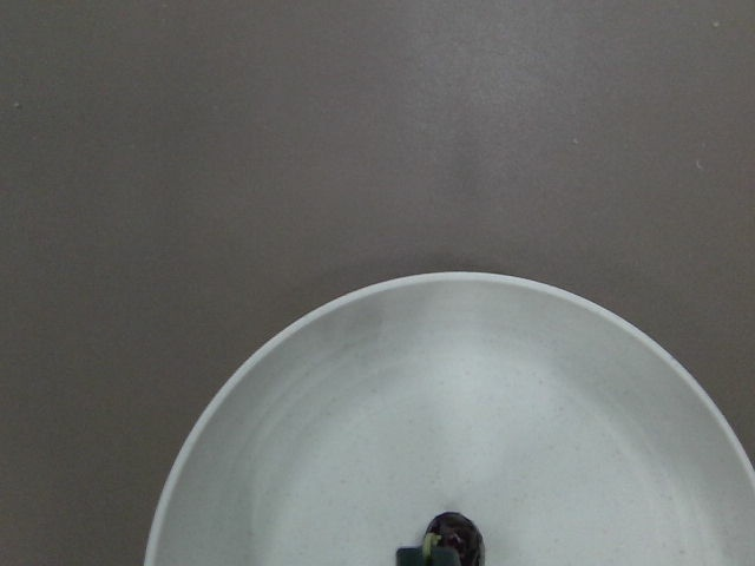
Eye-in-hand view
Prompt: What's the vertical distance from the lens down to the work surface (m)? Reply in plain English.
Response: The camera is 0.208 m above the work surface.

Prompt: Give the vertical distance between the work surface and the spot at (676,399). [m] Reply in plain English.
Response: The spot at (676,399) is 0.026 m above the work surface.

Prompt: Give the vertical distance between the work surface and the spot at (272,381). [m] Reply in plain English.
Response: Measured up from the work surface, the spot at (272,381) is at 0.021 m.

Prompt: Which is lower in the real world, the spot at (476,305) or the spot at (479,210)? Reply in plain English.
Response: The one that's lower is the spot at (479,210).

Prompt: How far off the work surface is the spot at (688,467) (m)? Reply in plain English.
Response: Measured up from the work surface, the spot at (688,467) is at 0.018 m.

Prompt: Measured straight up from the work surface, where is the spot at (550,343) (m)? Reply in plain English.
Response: The spot at (550,343) is 0.017 m above the work surface.

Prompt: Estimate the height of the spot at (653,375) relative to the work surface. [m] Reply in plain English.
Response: Relative to the work surface, the height of the spot at (653,375) is 0.026 m.

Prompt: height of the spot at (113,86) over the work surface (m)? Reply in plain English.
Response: The spot at (113,86) is 0.000 m above the work surface.

